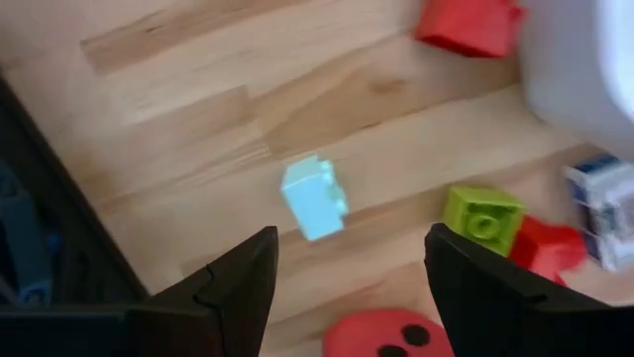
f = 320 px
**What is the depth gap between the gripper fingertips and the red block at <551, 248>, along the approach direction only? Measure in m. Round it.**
0.05 meters

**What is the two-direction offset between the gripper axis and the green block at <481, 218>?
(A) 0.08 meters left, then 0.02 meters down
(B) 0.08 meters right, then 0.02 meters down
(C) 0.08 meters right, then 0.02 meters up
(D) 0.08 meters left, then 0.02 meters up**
B

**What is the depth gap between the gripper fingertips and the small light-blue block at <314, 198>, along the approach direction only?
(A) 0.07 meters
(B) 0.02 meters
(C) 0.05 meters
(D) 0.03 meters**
C

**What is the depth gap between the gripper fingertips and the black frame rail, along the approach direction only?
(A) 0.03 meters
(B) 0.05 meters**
B

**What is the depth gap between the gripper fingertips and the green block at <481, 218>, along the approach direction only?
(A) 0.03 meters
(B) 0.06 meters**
B

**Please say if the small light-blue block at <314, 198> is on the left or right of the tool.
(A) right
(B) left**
B

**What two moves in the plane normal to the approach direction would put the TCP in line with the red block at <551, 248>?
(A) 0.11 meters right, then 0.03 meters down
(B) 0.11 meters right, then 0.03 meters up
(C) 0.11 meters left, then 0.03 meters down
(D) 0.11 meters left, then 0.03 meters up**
A

